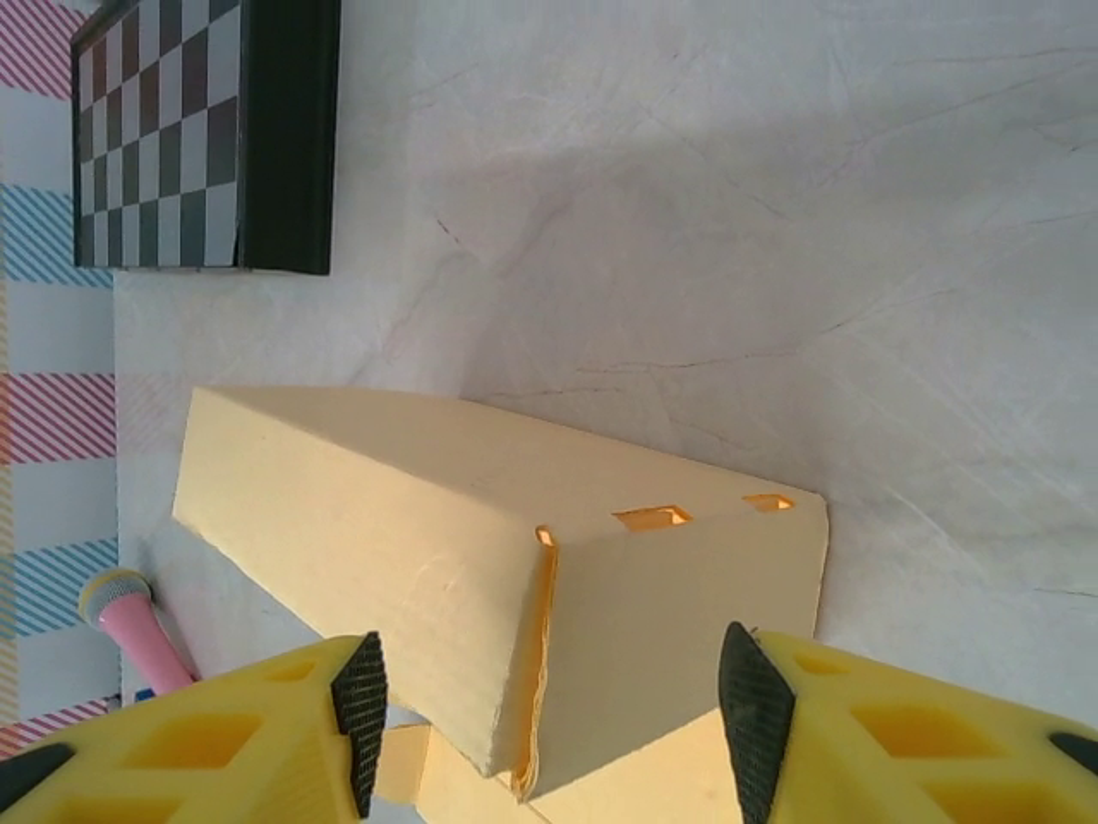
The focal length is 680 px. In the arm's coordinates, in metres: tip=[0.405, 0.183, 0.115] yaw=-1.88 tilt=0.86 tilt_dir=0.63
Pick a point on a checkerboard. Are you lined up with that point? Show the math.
Checkerboard: pixel (189, 136)
Where the gripper would land if it went straight down: (626, 638)
Gap right in the image ≈ -0.321 m
Gap up in the image ≈ 0.190 m
Image right, in the arm's axes = (cos(yaw), sin(yaw)) = (cos(-1.88), sin(-1.88)) = (-0.304, -0.953)
Image up, in the arm's axes = (-sin(yaw), cos(yaw)) = (0.953, -0.304)
Move = gap right * image right + gap up * image up = -0.321 * (-0.304, -0.953) + 0.190 * (0.953, -0.304) = (0.279, 0.248) m
Target = tip + move = (0.405, 0.183) + (0.279, 0.248) = (0.684, 0.431) m
Distance to move = sqrt(0.279^2 + 0.248^2) = 0.373 m
Lined up (within 0.02 m)? 0.373 >= 0.02, so no
